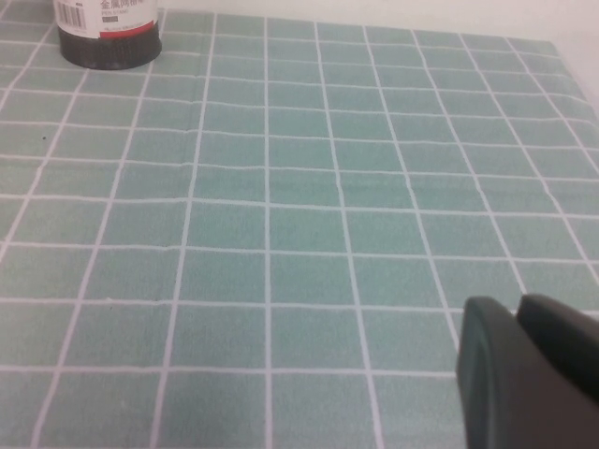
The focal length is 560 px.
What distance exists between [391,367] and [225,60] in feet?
1.113

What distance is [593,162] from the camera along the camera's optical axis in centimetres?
44.8

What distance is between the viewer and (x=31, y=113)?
42.0 cm

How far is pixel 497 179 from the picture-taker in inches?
16.64

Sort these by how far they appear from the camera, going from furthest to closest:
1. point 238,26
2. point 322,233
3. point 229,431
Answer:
point 238,26
point 322,233
point 229,431

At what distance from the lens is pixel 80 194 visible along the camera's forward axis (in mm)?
355

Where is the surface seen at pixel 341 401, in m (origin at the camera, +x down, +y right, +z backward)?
(0.081, 0.023, -0.266)

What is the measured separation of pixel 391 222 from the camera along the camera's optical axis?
1.222ft

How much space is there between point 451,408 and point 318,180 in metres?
0.182

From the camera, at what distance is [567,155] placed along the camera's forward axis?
45.8 cm

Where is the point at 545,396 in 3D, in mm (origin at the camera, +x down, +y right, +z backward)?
(22, 34, -77)

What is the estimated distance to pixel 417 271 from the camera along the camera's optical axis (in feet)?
1.114

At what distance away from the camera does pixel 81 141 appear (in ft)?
1.304

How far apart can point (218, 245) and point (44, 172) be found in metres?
0.129

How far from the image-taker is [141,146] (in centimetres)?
40.3

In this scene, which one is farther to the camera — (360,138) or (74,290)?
(360,138)

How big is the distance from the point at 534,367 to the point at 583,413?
14 mm

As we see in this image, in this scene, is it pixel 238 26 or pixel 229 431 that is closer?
pixel 229 431

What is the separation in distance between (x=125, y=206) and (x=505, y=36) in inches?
18.30

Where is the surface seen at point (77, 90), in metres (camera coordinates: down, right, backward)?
(-0.111, -0.169, -0.449)

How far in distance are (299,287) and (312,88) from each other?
0.771 feet

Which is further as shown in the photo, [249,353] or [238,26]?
[238,26]

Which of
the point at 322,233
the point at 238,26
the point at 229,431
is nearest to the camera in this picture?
the point at 229,431
